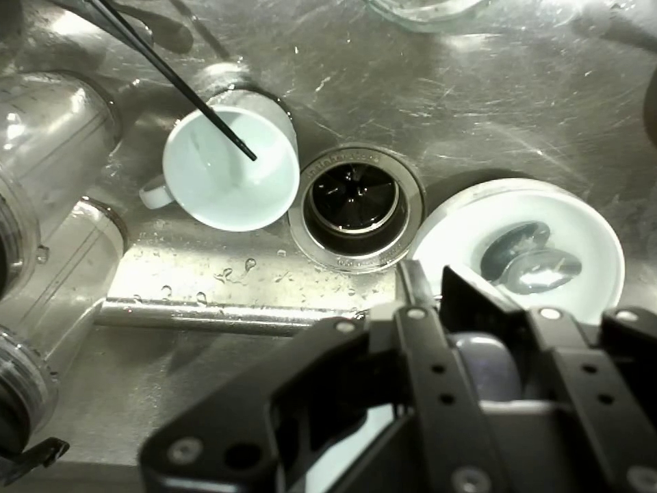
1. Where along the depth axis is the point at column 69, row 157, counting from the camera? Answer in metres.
It's 0.293 m away.
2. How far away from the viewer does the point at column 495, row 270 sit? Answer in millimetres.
Around 388 mm.
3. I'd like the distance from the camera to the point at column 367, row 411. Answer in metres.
About 0.128 m.
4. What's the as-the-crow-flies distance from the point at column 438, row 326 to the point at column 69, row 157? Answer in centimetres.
It comes to 25.5 cm.
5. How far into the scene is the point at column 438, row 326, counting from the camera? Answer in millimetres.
The depth is 120 mm.
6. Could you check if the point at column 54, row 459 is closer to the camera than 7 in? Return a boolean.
False
